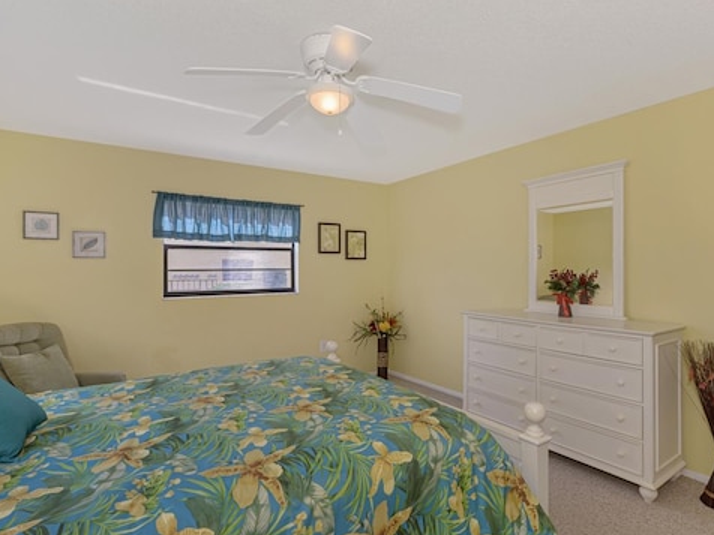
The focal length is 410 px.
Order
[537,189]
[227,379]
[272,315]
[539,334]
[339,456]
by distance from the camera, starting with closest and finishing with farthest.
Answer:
[339,456], [227,379], [539,334], [537,189], [272,315]

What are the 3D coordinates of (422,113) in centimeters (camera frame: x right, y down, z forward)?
(47, -109, 284)

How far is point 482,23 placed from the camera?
1800 millimetres

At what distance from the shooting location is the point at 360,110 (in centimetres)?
279

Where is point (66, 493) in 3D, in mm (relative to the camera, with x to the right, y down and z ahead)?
(-826, 648, 1189)

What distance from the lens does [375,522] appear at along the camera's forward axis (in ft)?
4.45

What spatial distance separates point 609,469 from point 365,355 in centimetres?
293

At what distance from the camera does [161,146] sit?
368 cm

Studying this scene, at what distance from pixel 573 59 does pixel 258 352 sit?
3703 millimetres

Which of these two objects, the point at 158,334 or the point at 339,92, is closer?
the point at 339,92

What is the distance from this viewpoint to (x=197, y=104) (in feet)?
9.04

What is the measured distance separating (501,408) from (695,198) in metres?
1.97

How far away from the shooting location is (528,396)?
116 inches

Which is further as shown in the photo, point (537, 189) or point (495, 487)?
point (537, 189)

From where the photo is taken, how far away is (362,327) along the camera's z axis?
4979 mm

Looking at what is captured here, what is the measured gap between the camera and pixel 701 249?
2.49 meters

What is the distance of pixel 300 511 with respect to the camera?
1.25 meters

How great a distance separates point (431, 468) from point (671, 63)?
2.43 metres

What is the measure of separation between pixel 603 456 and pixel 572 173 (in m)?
2.03

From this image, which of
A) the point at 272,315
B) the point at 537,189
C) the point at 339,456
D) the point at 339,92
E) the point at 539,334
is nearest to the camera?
the point at 339,456

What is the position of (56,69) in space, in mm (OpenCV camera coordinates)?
(-1641, -1083, 2288)

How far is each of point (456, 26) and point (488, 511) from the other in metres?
2.05

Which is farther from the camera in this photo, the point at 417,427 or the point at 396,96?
the point at 396,96
